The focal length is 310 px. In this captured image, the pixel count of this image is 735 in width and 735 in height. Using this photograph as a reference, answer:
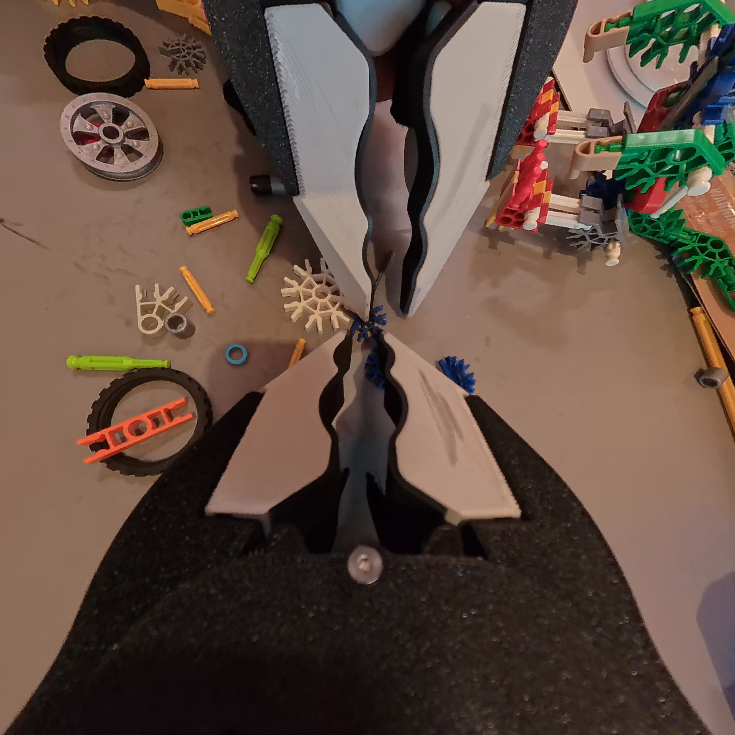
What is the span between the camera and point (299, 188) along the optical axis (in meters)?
0.10

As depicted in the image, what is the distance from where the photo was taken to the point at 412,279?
0.13 meters

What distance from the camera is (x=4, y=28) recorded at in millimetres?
156

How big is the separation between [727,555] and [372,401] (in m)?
0.20

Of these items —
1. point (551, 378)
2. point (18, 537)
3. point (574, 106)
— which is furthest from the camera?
point (574, 106)

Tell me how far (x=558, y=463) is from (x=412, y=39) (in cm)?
18.6

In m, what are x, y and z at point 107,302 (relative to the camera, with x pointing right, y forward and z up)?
(-0.118, 0.140, 0.029)

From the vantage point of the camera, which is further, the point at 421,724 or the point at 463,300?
the point at 463,300

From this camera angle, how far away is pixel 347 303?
0.15 metres

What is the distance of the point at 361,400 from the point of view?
0.15m

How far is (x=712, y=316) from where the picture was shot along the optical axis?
0.596ft

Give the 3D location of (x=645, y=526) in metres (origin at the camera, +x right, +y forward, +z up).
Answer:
(0.144, 0.159, -0.082)

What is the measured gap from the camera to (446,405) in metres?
0.09

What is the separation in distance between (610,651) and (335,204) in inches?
4.84

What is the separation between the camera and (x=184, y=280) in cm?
14.7

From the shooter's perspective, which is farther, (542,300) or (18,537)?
(542,300)

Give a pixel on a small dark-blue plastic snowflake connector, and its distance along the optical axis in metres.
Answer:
[367,325], 0.154 metres

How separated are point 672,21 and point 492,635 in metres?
0.22
